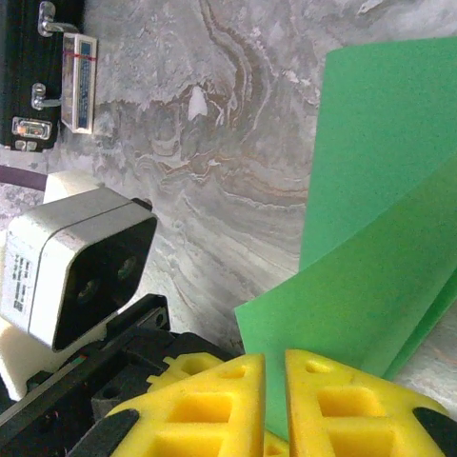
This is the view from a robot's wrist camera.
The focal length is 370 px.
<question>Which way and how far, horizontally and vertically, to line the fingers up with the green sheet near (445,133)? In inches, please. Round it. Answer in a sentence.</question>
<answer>In the wrist camera view, aligning the jaws with the green sheet near (445,133) takes a move of 2 inches to the right and 2 inches up.</answer>
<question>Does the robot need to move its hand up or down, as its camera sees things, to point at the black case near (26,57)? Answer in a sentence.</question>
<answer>For pointing at the black case near (26,57), the required shift in the wrist image is up.</answer>
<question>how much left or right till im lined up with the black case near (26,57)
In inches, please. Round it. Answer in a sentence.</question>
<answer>The side offset from the fingertips to the black case near (26,57) works out to 10 inches to the left.</answer>
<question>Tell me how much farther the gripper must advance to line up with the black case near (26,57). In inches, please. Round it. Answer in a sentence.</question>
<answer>Counting only the direction the gripper points, the black case near (26,57) is ahead of the jaw tips by 14 inches.</answer>
